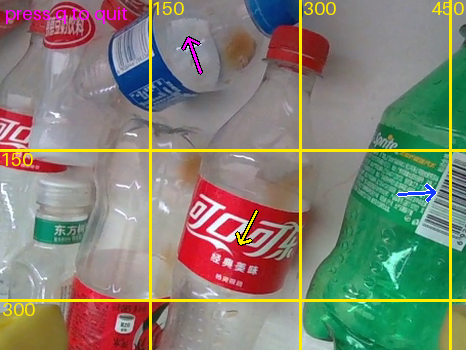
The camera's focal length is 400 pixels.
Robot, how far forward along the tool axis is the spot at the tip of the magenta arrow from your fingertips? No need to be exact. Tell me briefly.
6 in ahead.

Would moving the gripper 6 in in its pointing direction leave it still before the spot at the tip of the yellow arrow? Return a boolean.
false

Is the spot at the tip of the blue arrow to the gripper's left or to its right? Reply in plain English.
Right for the spot at the tip of the blue arrow.

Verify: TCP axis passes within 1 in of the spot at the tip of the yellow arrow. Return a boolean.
false

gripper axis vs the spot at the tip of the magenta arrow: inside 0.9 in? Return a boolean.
false

